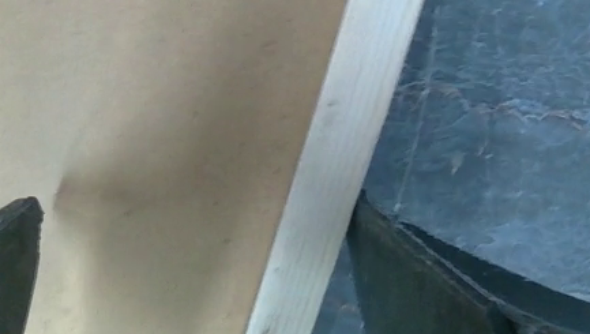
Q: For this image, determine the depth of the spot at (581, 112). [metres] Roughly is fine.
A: 0.16 m
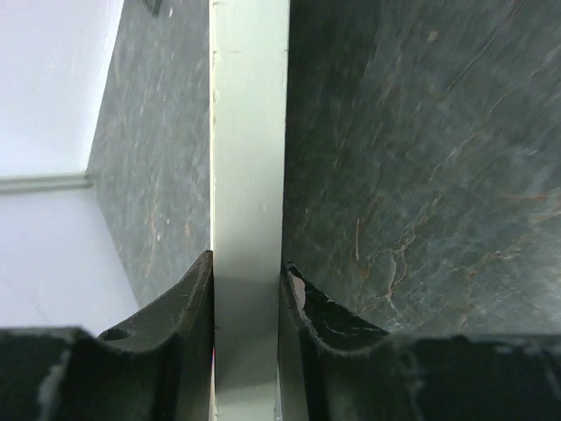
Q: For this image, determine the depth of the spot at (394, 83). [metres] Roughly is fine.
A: 0.27 m
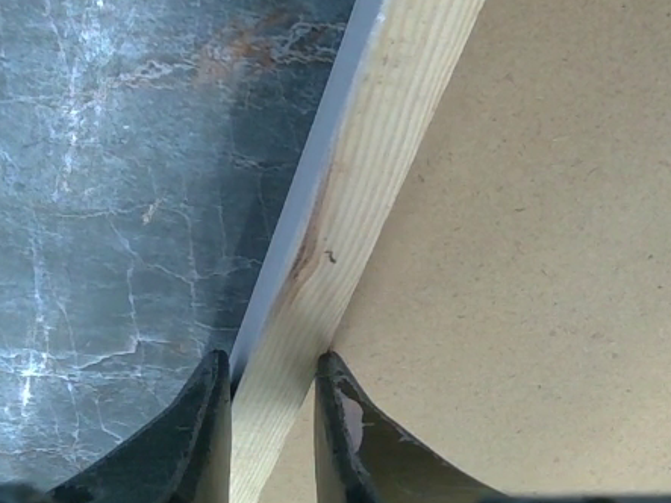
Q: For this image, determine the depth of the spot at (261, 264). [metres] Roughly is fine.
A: 0.15 m
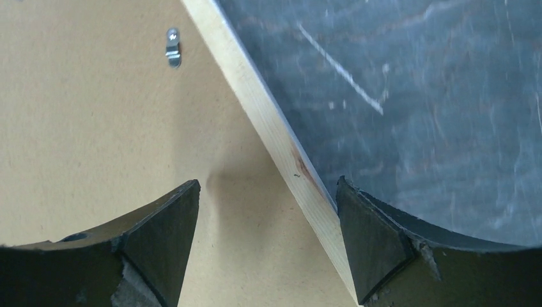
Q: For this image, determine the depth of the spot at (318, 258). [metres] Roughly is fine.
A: 0.16 m
